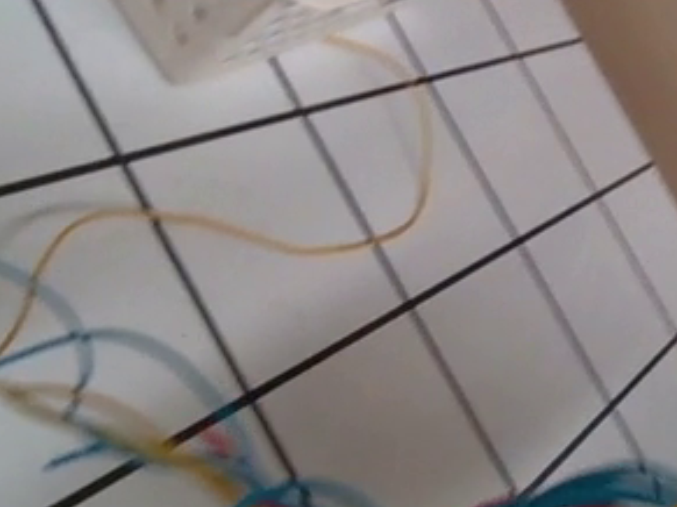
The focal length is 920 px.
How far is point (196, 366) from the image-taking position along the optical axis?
33.4cm

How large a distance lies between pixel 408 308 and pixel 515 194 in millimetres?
123

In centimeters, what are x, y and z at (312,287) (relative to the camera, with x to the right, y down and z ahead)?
(-1.0, 1.4, 38.2)

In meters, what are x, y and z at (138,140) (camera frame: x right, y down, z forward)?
(-0.075, -0.043, 0.358)

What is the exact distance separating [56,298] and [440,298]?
0.596 feet

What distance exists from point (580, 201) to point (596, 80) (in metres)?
0.121

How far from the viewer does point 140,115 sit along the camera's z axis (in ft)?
1.191

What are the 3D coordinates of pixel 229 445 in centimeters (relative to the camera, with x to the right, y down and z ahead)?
(-3.7, 6.7, 32.9)

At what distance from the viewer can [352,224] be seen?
1.351 ft

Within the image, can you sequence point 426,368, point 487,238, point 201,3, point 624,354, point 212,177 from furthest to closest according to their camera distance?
point 624,354
point 487,238
point 426,368
point 212,177
point 201,3

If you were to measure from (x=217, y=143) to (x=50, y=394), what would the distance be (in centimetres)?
12.9

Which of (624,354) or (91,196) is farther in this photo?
(624,354)

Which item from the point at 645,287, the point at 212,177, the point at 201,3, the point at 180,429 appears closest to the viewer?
the point at 180,429

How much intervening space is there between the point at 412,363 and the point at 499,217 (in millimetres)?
119

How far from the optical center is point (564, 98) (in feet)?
1.895

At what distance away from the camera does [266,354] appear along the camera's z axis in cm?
35.5

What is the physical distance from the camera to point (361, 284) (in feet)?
1.313

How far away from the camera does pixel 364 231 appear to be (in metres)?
0.414

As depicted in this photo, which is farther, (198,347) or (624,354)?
(624,354)

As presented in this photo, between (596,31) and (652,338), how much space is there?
269 mm

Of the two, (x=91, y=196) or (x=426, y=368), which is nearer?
(x=91, y=196)

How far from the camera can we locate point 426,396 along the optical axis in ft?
1.304

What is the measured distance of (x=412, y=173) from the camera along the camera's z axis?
452mm
